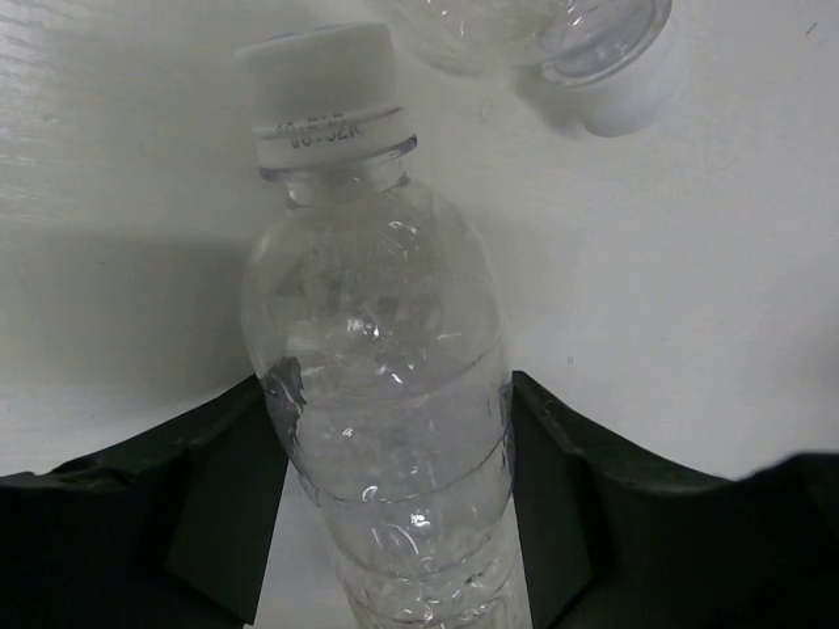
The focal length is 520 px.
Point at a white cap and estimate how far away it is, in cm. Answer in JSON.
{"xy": [328, 108], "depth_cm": 10.8}
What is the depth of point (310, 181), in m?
0.117
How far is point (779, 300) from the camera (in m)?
0.269
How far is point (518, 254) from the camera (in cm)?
17.6
